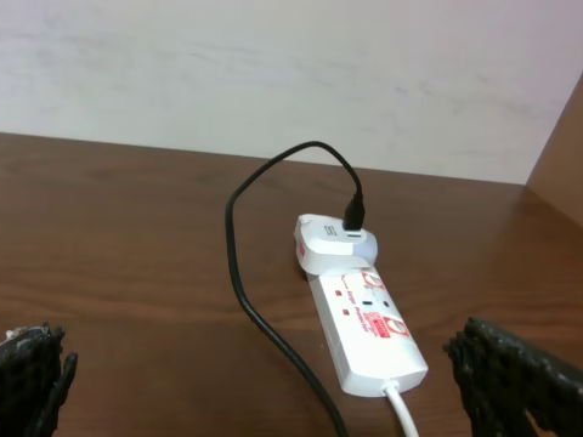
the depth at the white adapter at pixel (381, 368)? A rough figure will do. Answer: 11 inches
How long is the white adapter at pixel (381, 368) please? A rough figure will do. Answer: 6 inches
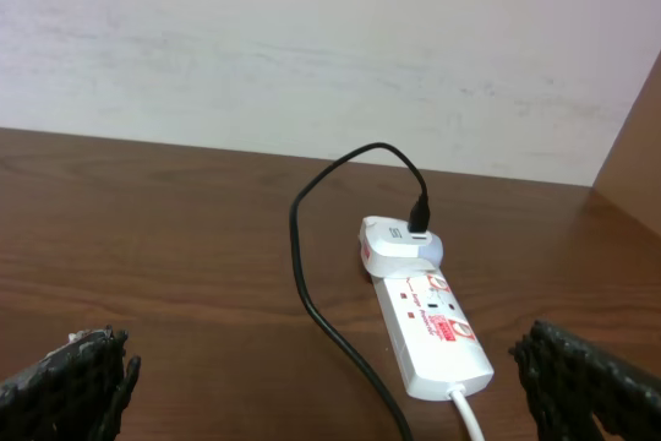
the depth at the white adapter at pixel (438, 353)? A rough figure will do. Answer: 11 inches
